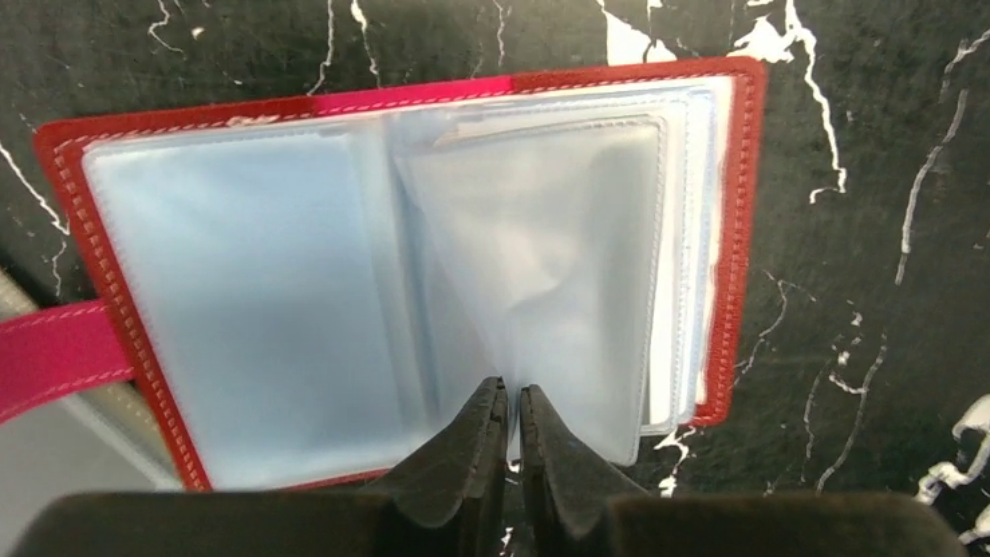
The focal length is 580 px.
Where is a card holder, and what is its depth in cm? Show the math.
Pixel: (362, 248)
Opposite edges: (109, 304), (745, 256)
Apparent size = sqrt((745 - 109)^2 + (304 - 256)^2) = 638 px
Physical size: about 15.9 cm
Distance = focal length * physical size / apparent size = 580 * 15.9 / 638 = 14.5 cm
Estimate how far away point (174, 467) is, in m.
0.157
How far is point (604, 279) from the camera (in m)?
0.144
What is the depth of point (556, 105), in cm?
12.5
